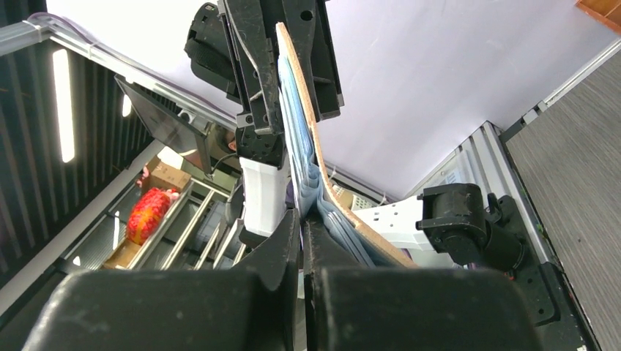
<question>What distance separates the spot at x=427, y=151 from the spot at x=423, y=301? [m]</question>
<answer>around 0.742 meters</answer>
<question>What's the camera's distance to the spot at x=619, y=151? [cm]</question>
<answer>around 37.3 centimeters</answer>
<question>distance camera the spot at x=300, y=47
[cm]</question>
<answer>around 17.8 centimeters</answer>
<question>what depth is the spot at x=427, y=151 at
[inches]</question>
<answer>around 28.4 inches</answer>
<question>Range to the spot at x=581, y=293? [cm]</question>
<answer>around 33.8 centimeters</answer>
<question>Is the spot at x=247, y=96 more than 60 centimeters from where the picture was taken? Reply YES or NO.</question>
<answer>NO</answer>
